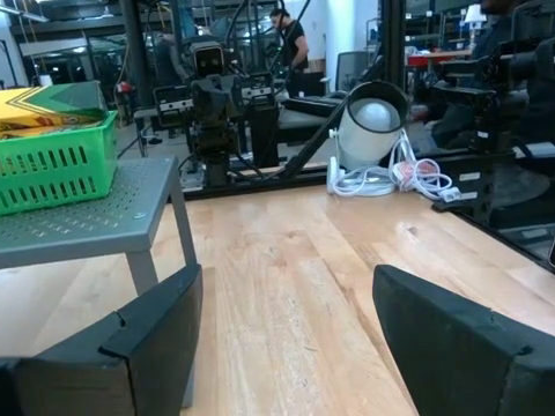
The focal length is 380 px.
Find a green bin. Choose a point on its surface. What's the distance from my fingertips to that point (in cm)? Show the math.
Where the fingertips would meet: at (289, 277), depth ≈ 11.0 cm
Green bin: at (47, 171), depth ≈ 28.0 cm
Forward = object depth − fingertip depth = 28.0 − 11.0 = 17.0 cm
Right of the fingertips ≈ -16.6 cm
Down from the fingertips ≈ -4.9 cm
Distance = √(forward² + right² + down²) = √(17.0² + (-16.6)² + (-4.9)²) = 24.3 cm
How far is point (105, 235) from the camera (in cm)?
23.4
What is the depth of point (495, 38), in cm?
78.7
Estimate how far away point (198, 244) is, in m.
0.563
